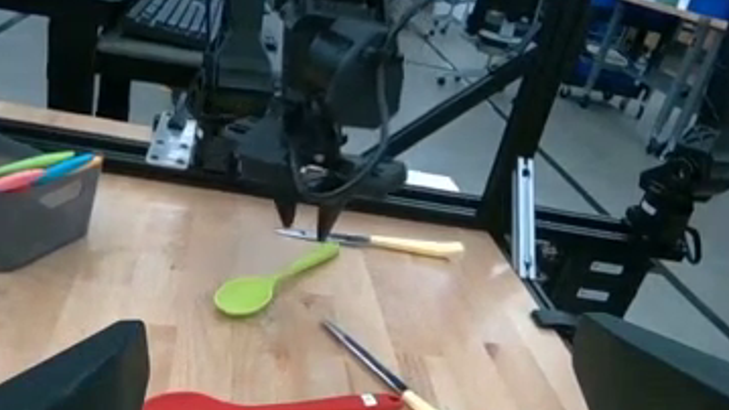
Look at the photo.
Query: 2000 millimeters: is the point at (x=608, y=149) farther than that from the camera?
Result: Yes
Query: What's the camera depth reading for the point at (x=468, y=151) (mm)?
Result: ~3740 millimeters
Query: I'd like the distance from the camera to the point at (x=212, y=277). Measure in mm.
Result: ~600 millimeters
Query: From the camera's point of view, how much farther is the point at (x=193, y=193) than the point at (x=403, y=388) (mm)?
Result: ~222 millimeters
Query: Compare the point at (x=472, y=400) with the point at (x=25, y=392): which one is closer to the camera?
Result: The point at (x=25, y=392)
Query: How far is it from the point at (x=468, y=151) over to the point at (x=608, y=149) (mm)?
Result: ~1201 millimeters
Query: Please give distance of the point at (x=212, y=277) from the point at (x=403, y=388). Measure in mm.
Result: ~204 millimeters
